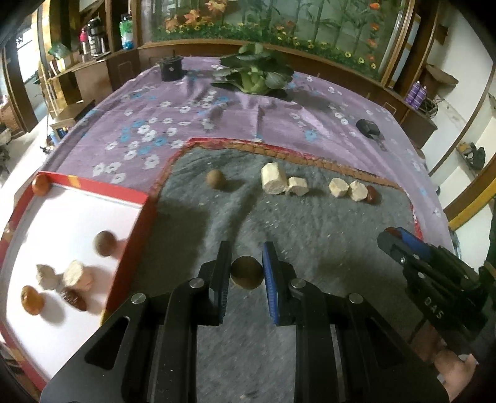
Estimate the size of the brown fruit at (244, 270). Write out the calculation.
Real size ≈ 2.2 cm
Edge pixels: (234, 260), (259, 285)
Apparent size = sqrt((259 - 234)^2 + (285 - 260)^2) = 35 px
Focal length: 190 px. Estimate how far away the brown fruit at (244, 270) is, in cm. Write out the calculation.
Depth = focal length * real size / apparent size = 190 * 2.2 / 35 = 11.9 cm
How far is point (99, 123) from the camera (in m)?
0.280
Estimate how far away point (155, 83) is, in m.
0.384
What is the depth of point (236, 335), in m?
0.133
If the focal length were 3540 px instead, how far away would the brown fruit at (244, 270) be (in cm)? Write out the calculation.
Depth = focal length * real size / apparent size = 3540 * 2.2 / 35 = 222.5 cm
